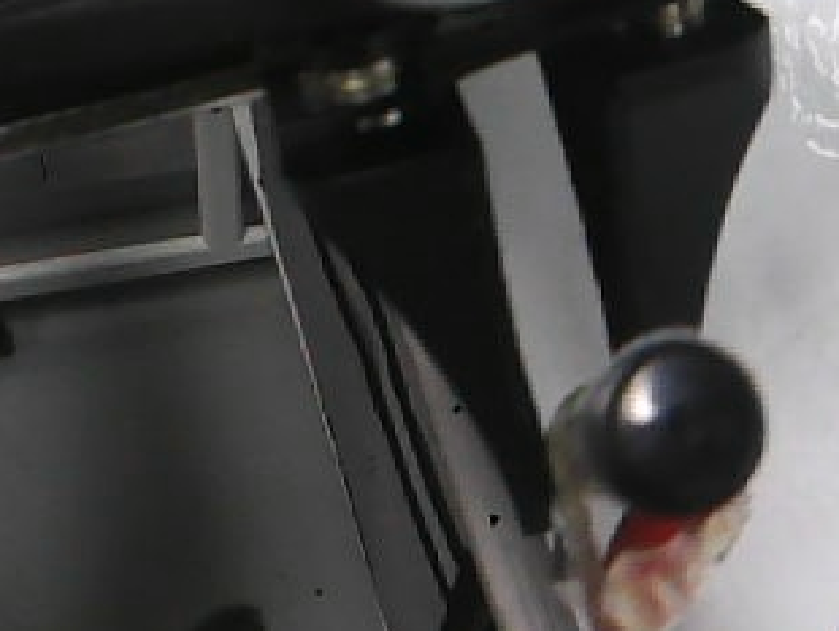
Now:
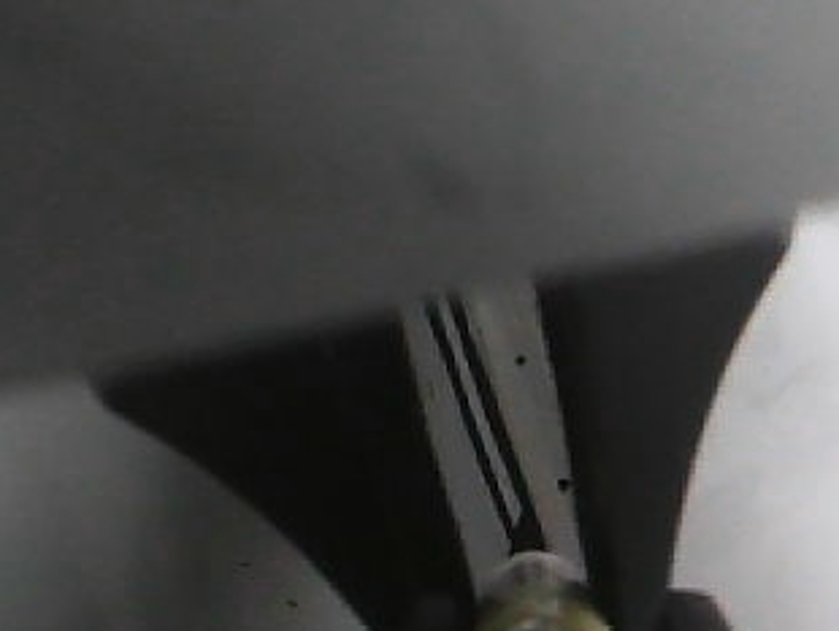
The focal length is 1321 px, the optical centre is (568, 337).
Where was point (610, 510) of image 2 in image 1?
moved
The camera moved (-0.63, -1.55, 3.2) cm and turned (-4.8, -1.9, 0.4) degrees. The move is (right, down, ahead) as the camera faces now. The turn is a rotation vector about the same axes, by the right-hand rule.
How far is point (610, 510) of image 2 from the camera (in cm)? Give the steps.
Match in image 1: it moved, so can't triangulate
Estimated depth ~ 12.7 cm
